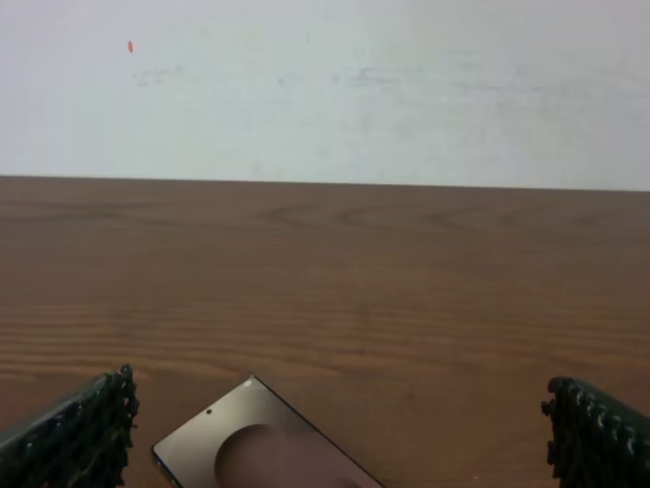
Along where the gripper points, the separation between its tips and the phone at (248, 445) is 10.6 cm.
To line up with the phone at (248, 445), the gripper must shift left.
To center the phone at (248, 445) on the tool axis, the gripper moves 6.0 cm to the left and 14.3 cm down.
